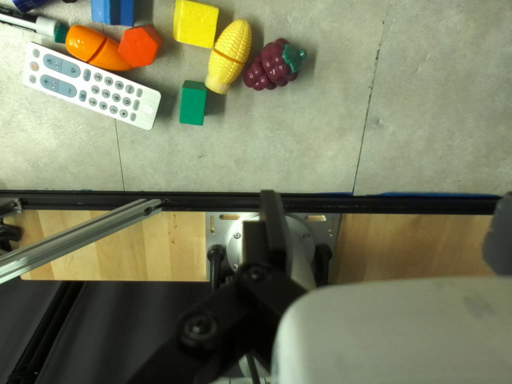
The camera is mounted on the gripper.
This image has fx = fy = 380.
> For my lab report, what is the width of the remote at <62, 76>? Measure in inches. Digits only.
1.8
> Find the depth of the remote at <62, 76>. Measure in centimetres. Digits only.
41.7
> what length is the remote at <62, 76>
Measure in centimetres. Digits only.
14.8
